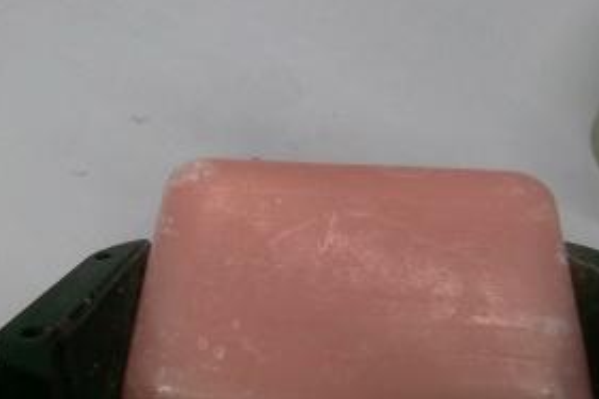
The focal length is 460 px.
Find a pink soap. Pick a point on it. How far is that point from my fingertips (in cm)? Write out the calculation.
Where the fingertips would meet: pixel (342, 282), depth ≈ 11.2 cm
Pink soap: pixel (359, 327), depth ≈ 7.1 cm
Ahead = object depth − fingertip depth = 7.1 − 11.2 = -4.1 cm
Right of the fingertips ≈ -0.1 cm
Down from the fingertips ≈ 0.4 cm
Distance = √(ahead² + right² + down²) = √((-4.1)² + (-0.1)² + 0.4²) = 4.1 cm
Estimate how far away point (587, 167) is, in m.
0.121
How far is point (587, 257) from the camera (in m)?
0.082
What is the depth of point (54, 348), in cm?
6.3
